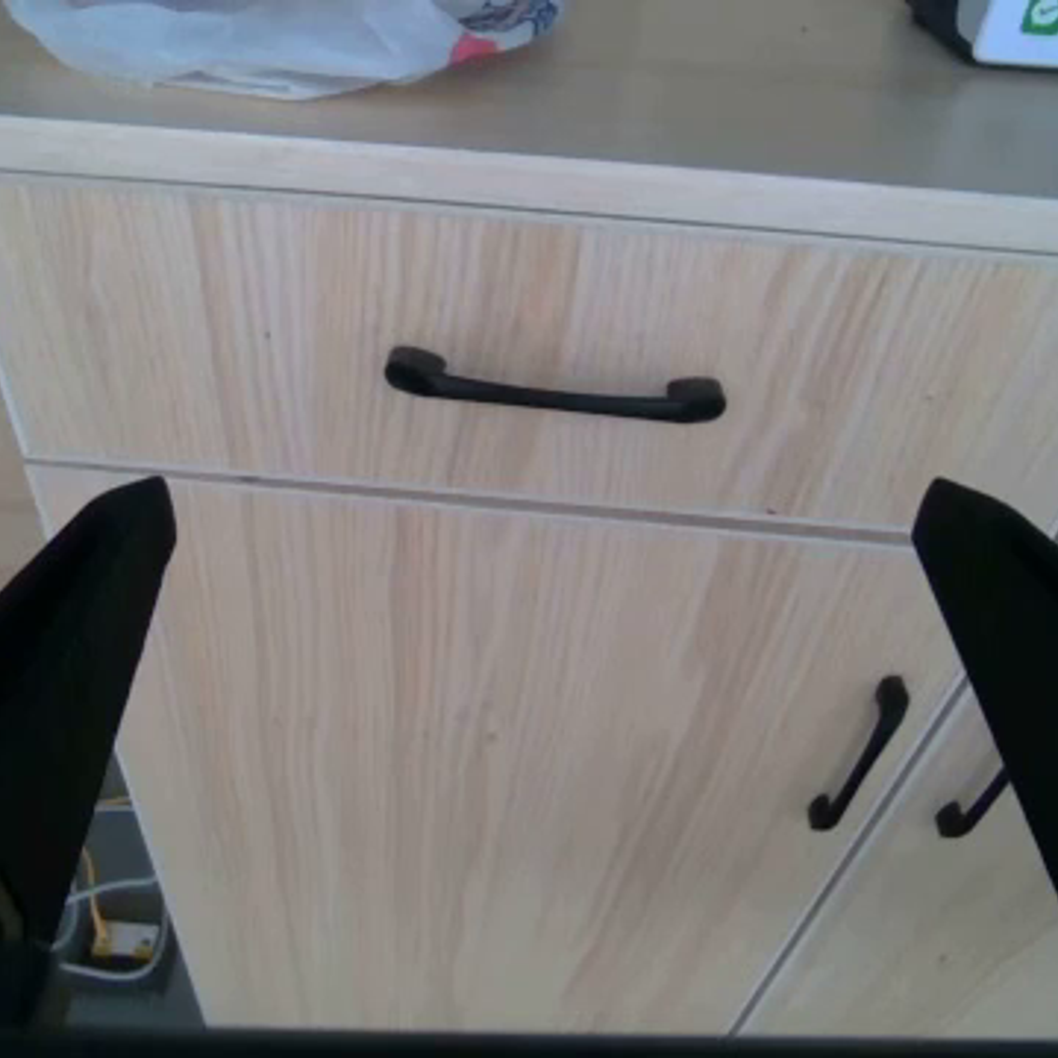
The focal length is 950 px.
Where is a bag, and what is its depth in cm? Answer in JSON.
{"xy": [289, 48], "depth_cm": 31.4}
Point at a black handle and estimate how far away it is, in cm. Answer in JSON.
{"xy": [889, 695], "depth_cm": 48.2}
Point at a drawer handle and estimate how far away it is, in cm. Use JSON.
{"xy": [418, 377], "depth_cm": 35.9}
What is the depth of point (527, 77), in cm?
36.0
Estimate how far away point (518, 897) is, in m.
0.661
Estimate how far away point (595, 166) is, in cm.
31.1
